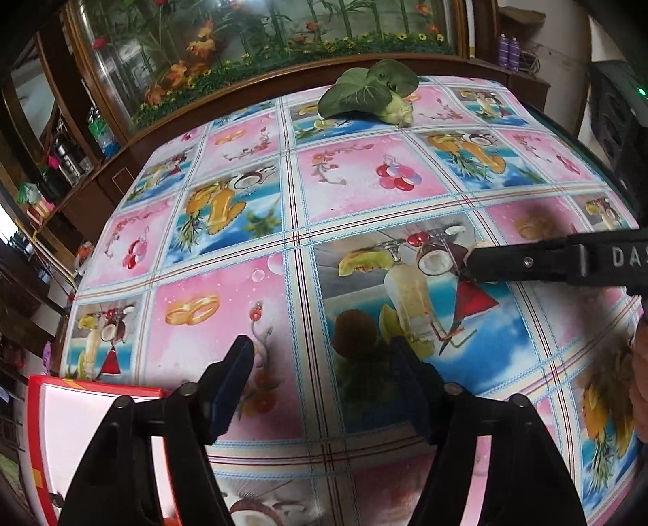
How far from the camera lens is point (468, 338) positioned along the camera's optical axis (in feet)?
0.40

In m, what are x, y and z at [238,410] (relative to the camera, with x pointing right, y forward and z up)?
(-0.048, 0.124, -0.079)

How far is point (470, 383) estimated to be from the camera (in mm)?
108

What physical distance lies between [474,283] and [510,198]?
0.362ft

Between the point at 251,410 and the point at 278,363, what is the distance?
33 mm

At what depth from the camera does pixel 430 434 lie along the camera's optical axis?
0.06 meters

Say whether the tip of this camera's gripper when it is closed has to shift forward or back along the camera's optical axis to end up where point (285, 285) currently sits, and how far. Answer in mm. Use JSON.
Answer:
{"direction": "forward", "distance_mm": 35}

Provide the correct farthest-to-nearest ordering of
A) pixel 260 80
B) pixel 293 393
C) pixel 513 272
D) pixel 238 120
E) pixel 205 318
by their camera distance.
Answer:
1. pixel 260 80
2. pixel 238 120
3. pixel 205 318
4. pixel 293 393
5. pixel 513 272

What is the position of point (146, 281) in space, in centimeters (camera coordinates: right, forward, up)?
(-16.9, 19.8, -0.7)

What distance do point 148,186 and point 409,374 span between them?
1.381 feet

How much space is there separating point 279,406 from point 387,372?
62 millimetres

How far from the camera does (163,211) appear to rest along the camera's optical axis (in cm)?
25.8

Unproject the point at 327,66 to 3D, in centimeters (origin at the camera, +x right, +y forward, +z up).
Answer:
(2.6, 79.6, 88.4)

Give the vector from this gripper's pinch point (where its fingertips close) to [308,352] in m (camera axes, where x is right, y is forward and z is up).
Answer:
(-0.007, 0.007, -0.010)

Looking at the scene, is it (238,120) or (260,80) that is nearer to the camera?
(238,120)

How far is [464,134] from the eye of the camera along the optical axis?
0.24 meters

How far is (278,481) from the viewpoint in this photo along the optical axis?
97 mm

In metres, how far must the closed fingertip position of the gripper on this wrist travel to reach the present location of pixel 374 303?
0.04

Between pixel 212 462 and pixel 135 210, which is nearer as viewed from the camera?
pixel 212 462

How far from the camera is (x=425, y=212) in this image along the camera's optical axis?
178 millimetres

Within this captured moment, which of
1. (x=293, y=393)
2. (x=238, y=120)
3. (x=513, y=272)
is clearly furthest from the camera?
(x=238, y=120)

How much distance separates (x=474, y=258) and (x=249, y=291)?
5.64 inches

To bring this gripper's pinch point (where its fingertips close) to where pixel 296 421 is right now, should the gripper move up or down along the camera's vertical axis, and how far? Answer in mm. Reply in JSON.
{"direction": "down", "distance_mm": 44}

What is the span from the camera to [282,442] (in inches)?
4.34

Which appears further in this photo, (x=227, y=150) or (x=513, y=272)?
(x=227, y=150)

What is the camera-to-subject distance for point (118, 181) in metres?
0.91

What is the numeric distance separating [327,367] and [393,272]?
72 mm
